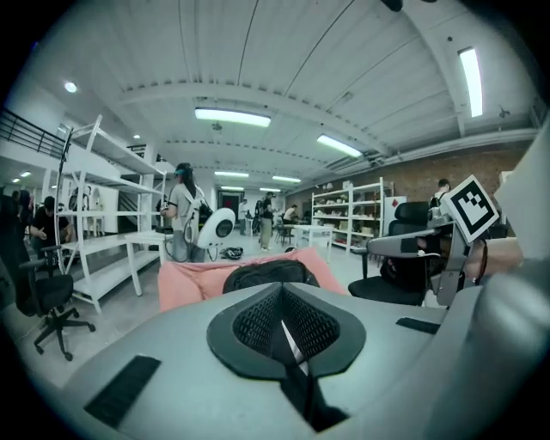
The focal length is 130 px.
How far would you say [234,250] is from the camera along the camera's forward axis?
3002mm

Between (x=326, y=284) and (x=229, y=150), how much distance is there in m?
4.271

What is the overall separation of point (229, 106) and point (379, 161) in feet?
12.304

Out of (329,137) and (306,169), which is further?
(306,169)

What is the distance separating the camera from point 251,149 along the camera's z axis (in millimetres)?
3602

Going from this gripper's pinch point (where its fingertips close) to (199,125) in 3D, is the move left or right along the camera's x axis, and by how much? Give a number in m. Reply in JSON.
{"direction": "left", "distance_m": 1.746}

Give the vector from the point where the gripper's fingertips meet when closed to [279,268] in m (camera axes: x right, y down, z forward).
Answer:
(-0.002, 0.107, 0.297)

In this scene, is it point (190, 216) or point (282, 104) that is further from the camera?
point (282, 104)

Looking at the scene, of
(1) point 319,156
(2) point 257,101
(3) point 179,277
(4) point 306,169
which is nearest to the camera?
(3) point 179,277

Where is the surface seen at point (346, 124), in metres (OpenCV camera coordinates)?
(1.386, -1.923, 2.092)

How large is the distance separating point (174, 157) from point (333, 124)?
16.131ft

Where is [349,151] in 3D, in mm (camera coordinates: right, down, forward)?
(1628, -1549, 2554)

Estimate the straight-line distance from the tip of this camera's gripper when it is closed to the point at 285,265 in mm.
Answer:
318

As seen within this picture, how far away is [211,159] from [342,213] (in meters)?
4.917

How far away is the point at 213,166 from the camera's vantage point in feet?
15.475

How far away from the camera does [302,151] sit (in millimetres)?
3631

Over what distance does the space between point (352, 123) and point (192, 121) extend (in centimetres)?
334.4

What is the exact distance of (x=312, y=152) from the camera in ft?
11.960

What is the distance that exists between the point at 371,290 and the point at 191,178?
1.954 meters

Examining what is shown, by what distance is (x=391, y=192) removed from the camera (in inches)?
113.59

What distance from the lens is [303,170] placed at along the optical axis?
205.23 inches

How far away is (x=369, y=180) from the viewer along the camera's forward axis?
3548 mm

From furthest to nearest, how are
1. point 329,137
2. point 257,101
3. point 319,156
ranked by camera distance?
point 319,156 → point 329,137 → point 257,101

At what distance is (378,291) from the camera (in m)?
0.824

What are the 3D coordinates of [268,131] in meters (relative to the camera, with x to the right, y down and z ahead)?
(-0.219, -2.054, 2.705)

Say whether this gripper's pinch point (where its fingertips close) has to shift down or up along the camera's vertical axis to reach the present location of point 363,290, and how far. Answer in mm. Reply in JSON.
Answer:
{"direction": "down", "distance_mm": 532}

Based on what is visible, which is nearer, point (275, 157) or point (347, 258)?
point (347, 258)
